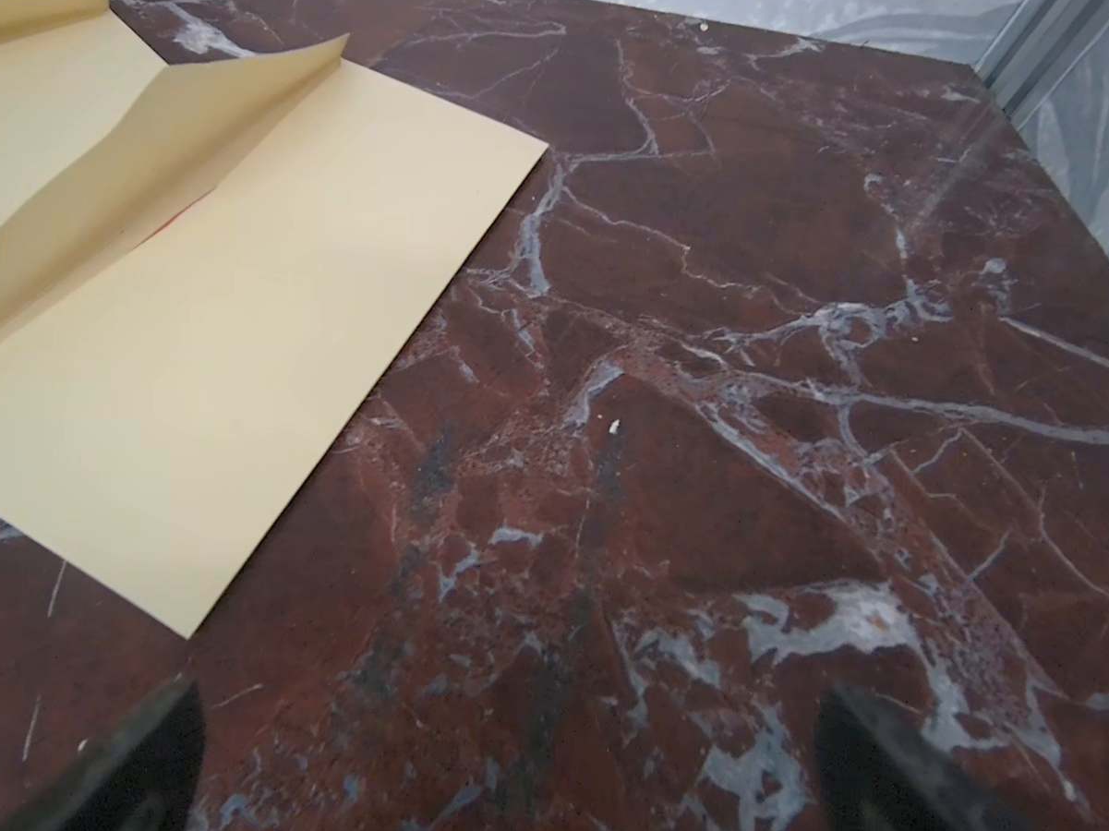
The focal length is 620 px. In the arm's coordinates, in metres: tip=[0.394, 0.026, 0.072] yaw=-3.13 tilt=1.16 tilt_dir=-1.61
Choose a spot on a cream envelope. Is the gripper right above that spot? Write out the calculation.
Cream envelope: at (127, 378)
Spot straight below the gripper: (476, 779)
Gap right in the image: about -0.110 m
Gap up in the image: about 0.093 m
Image right, in the arm's axes = (cos(yaw), sin(yaw)) = (cos(-3.13), sin(-3.13)) = (-1.000, -0.012)
Image up, in the arm's axes = (-sin(yaw), cos(yaw)) = (0.012, -1.000)
Move = gap right * image right + gap up * image up = -0.110 * (-1.000, -0.012) + 0.093 * (0.012, -1.000) = (0.111, -0.092) m
New position = tip + move = (0.394, 0.026) + (0.111, -0.092) = (0.505, -0.066) m
Length of the move = sqrt(0.111^2 + (-0.092)^2) = 0.144 m
Lined up (within 0.02 m)? 0.144 >= 0.02, so no
